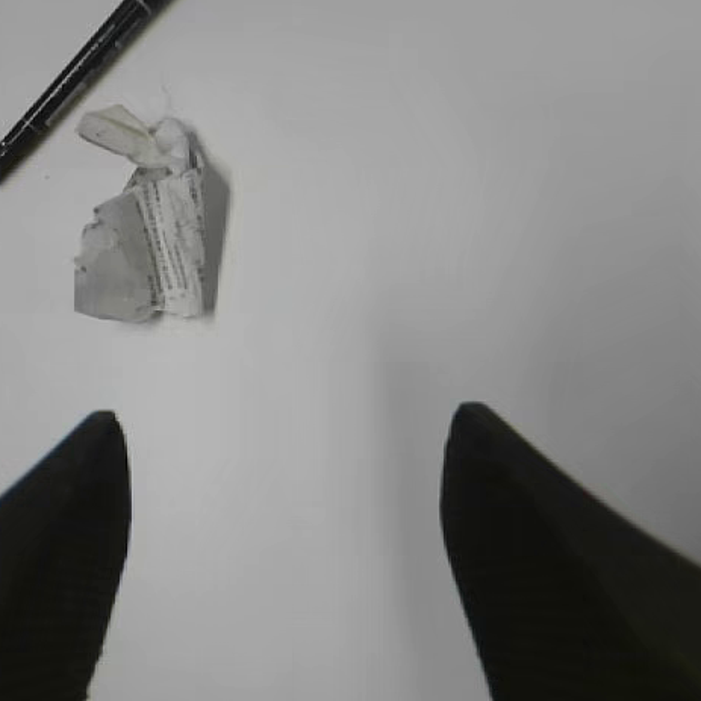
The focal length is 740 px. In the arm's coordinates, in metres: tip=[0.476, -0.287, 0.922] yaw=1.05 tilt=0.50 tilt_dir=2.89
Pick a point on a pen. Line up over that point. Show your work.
Pen: pixel (44, 106)
Going straight down, the gripper lands at: (339, 403)
Error right in the picture ≈ -0.107 m
Error up in the picture ≈ 0.110 m
Picture right, in the arm's axes = (cos(yaw), sin(yaw)) = (cos(1.05), sin(1.05)) = (0.498, 0.867)
Picture up, in the arm's axes = (-sin(yaw), cos(yaw)) = (-0.867, 0.498)
Move = error right · picture right + error up · picture up = -0.107 · (0.498, 0.867) + 0.110 · (-0.867, 0.498) = (-0.149, -0.038) m
New position = tip + move = (0.476, -0.287) + (-0.149, -0.038) = (0.327, -0.325) m
Distance to move = √((-0.149)² + (-0.038)²) = 0.154 m
Lined up before the move (within 0.02 m)? 0.154 ≥ 0.02, so no
